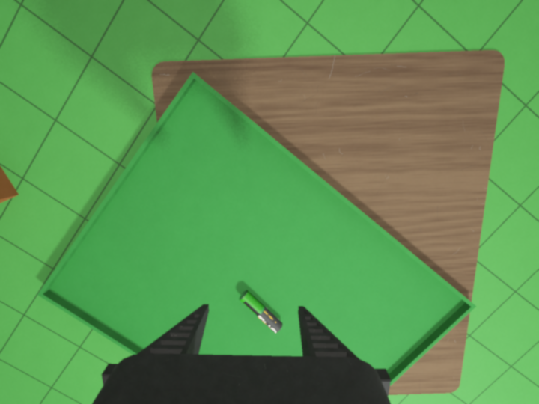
I want to know how far the battery is from the camera. Answer in inches. Format: JSON Answer: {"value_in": 9.7}
how far to the tray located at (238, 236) from gripper tips in each direction
Answer in inches. Format: JSON Positive means left and up and forward. Answer: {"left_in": 0.7, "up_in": 0.3, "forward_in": 3.3}
Looking at this frame, how far are the fingertips from point (358, 270) in inches? Format: JSON Answer: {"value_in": 4.8}
Where does point (77, 41) sit laterally compared with the fingertips in inches? Format: JSON Use signs: + is left. Answer: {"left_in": 5.1}
How much does the wrist need to advance for the fingertips to be even with point (77, 41) in inches? Format: JSON Answer: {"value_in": 3.7}
Point (499, 248): still ahead of the fingertips after they advance 8.1 in in the direction they face? Format: JSON Answer: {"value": false}
